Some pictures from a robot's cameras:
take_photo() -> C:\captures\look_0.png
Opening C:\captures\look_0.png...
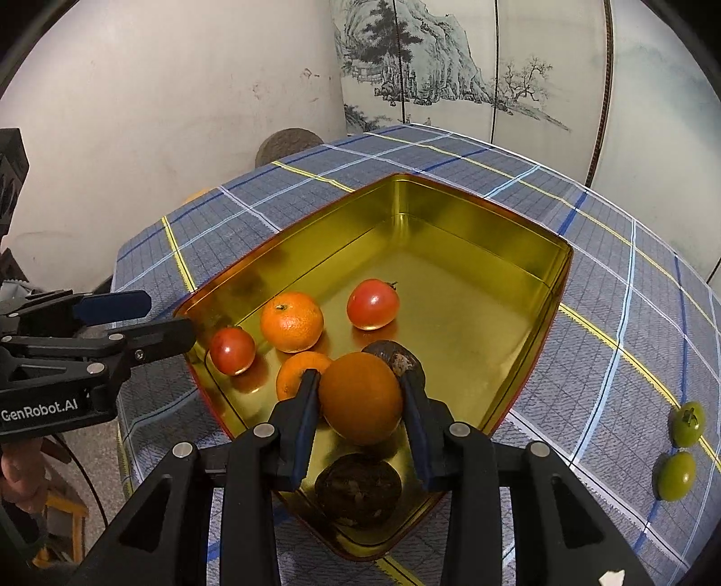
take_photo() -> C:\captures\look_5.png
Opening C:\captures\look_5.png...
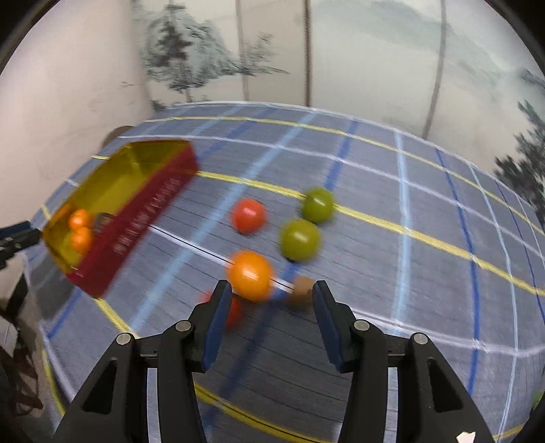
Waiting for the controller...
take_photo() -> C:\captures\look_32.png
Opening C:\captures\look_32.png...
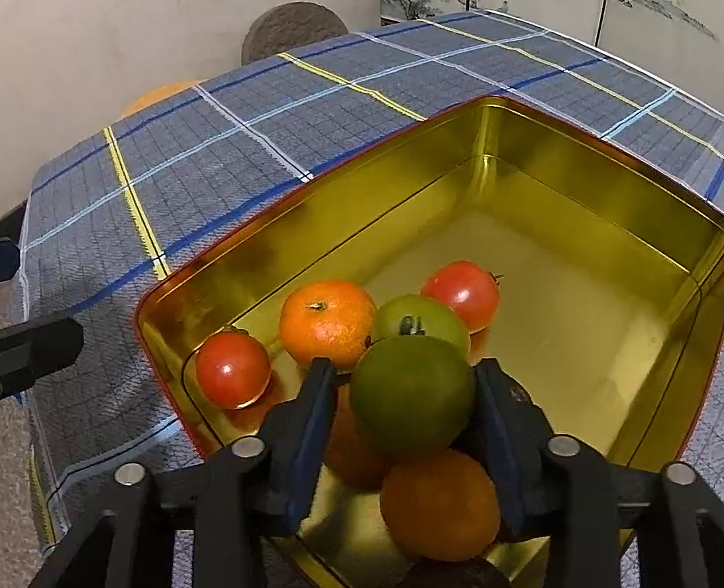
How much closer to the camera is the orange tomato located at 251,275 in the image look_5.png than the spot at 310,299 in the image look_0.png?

2.7 centimetres

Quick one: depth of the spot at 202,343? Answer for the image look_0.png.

17.7 centimetres

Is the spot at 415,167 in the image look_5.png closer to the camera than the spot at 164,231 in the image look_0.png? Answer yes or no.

yes

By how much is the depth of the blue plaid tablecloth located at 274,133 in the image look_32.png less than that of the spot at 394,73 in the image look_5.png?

18.6 centimetres

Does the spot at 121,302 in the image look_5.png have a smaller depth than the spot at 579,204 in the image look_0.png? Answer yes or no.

yes

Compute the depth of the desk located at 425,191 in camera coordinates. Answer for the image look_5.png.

24.5 centimetres

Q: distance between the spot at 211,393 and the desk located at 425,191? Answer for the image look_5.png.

35.2 centimetres

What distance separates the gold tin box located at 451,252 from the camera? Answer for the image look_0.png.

23.2 centimetres

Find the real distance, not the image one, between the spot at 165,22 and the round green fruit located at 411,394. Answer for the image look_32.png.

157.6 centimetres

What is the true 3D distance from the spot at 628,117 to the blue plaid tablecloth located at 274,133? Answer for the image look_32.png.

32.3 centimetres

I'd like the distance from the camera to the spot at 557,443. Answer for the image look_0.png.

12.0 centimetres

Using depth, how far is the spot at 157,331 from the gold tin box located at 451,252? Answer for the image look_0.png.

22.5 centimetres

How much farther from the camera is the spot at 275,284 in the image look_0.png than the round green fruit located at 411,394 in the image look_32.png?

10.7 centimetres

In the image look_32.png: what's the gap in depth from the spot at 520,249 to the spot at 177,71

104.3 centimetres

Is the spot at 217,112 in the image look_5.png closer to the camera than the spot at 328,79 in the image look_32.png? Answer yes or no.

no

